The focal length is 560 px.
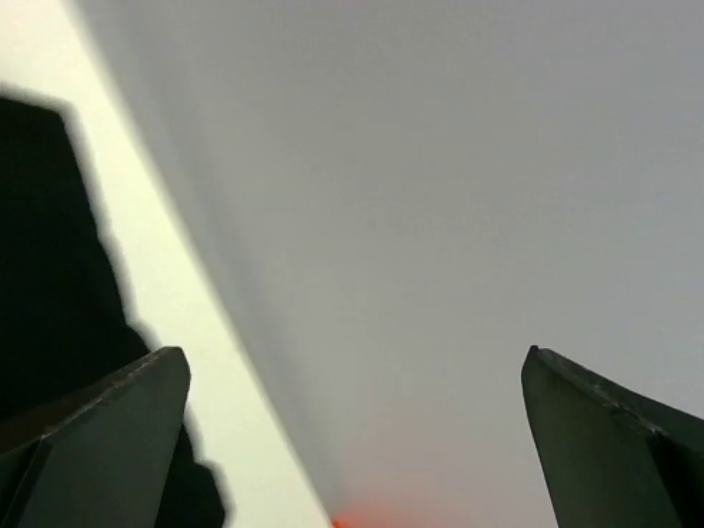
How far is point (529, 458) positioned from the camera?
1.657ft

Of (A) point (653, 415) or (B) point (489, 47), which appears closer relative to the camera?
(A) point (653, 415)

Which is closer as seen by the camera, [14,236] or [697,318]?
[14,236]

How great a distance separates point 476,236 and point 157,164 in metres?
0.205

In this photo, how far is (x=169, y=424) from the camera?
0.134 metres

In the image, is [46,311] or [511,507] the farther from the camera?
[511,507]

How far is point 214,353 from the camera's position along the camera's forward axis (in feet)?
1.314

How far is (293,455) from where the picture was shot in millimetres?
524

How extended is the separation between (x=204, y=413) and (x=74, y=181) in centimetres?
17.9

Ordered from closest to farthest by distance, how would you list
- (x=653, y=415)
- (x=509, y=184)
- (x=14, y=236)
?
(x=653, y=415), (x=14, y=236), (x=509, y=184)

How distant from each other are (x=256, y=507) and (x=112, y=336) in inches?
8.84

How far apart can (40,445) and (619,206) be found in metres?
0.327

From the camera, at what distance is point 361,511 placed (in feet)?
2.012

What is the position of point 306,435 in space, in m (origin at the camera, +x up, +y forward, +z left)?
(-0.163, 0.528, 0.043)

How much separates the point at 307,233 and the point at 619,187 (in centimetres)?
19.1

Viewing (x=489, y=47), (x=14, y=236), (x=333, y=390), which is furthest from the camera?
(x=333, y=390)

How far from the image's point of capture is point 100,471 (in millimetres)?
100

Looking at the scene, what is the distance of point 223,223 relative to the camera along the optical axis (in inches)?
14.88

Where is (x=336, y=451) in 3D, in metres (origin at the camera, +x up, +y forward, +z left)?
(-0.182, 0.539, 0.015)

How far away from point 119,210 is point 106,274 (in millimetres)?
45

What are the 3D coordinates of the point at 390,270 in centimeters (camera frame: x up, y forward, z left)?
(-0.5, 38.6, -2.6)

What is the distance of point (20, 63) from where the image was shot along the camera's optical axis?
252mm

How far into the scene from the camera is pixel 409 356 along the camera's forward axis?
1.439 feet
